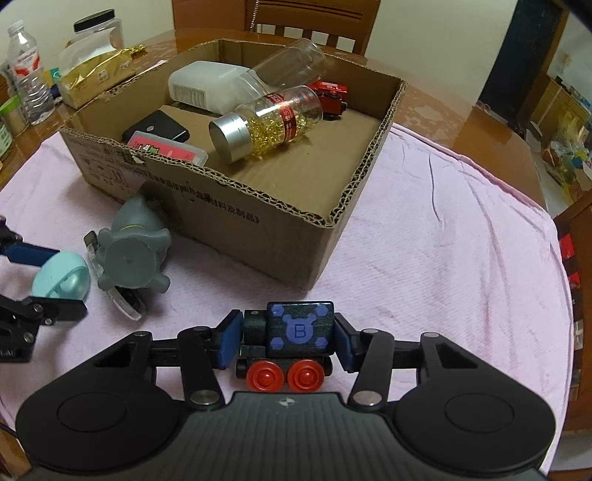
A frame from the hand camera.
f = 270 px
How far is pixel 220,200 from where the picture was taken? 5.5in
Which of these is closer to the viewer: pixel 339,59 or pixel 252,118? Pixel 252,118
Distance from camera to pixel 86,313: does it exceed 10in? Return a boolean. False
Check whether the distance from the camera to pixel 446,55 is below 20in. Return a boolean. False
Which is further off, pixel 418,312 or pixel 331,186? Pixel 331,186
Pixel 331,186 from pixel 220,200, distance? 4.3in
